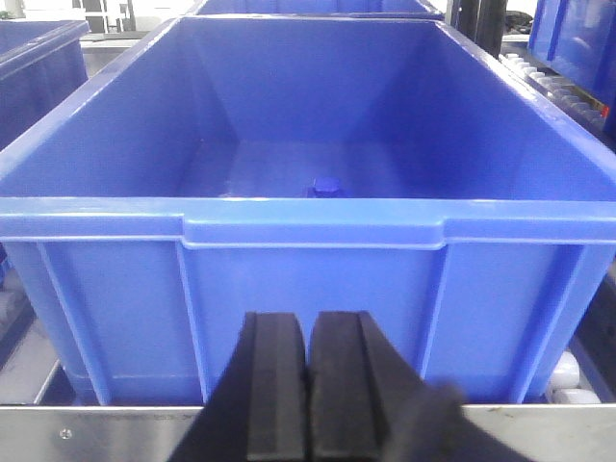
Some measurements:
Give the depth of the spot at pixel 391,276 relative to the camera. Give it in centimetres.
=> 25 centimetres
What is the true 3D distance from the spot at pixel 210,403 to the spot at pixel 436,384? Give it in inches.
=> 10 inches
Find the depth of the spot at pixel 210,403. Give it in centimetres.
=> 8 centimetres
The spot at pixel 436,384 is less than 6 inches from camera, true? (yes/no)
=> no
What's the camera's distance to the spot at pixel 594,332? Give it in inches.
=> 16 inches
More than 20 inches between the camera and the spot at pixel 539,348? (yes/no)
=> no
